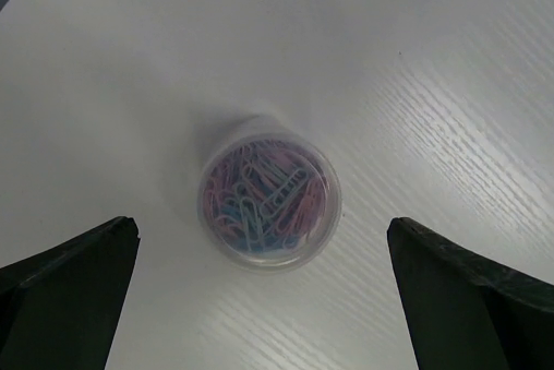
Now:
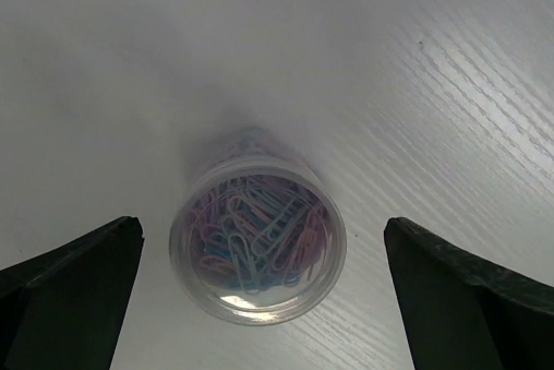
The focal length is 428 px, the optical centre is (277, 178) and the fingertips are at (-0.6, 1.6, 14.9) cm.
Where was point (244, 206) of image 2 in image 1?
[254, 175]
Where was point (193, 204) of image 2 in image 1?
[211, 171]
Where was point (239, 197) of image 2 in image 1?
[251, 165]
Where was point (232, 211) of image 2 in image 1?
[245, 177]
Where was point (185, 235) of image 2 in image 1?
[204, 198]
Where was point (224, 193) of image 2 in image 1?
[238, 162]
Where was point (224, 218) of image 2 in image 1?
[236, 185]
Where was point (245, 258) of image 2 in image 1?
[254, 219]
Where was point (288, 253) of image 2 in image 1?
[289, 219]
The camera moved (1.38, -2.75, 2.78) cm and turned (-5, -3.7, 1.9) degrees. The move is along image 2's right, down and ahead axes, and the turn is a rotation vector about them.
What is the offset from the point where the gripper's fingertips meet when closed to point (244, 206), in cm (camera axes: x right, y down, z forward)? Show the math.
In image 1: (254, 175)
Lens distortion: small
With the camera's turn undone = (254, 175) rotated by (5, 3.7, -1.9) degrees = (281, 138)
Shift in y = 138 - 206 = -68 px
Pixels from centre = 138 - 178 = -40 px
Depth = (focal length * move down - pixels from centre * move ahead) / shift = (428 * (-2.75) - (-40) * 2.78) / (-68) = (-1177 - (-111.2)) / (-68) = -1065.8 / (-68) = 15.7 cm
Right of the camera = (x - centre x) * depth / focal length = (244 - 277) * 15.7 / 428 = -1.2 cm
Down from the camera = (y - centre y) * depth / focal length = (206 - 178) * 15.7 / 428 = 1.0 cm
From the fingertips = (right, down, depth) - fingertips = (-1.2, 1.0, 15.7) - (-0.6, 1.6, 14.9) = (-0.6, -0.6, 0.8) cm
Would closing now pinch that exact spot? maybe
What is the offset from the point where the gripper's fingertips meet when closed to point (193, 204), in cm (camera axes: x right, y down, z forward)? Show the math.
In image 1: (211, 171)
Lens distortion: small
With the camera's turn undone = (211, 171) rotated by (5, 3.7, -1.9) degrees = (238, 135)
Shift in y = 135 - 204 = -69 px
Pixels from centre = 135 - 178 = -43 px
Depth = (focal length * move down - pixels from centre * move ahead) / shift = (428 * (-2.75) - (-43) * 2.78) / (-69) = (-1177 - (-119.54)) / (-69) = -1057.46 / (-69) = 15.3 cm
Right of the camera = (x - centre x) * depth / focal length = (193 - 277) * 15.3 / 428 = -3.0 cm
Down from the camera = (y - centre y) * depth / focal length = (204 - 178) * 15.3 / 428 = 0.9 cm
From the fingertips = (right, down, depth) - fingertips = (-3.0, 0.9, 15.3) - (-0.6, 1.6, 14.9) = (-2.4, -0.7, 0.4) cm
Would closing now pinch that exact spot? maybe
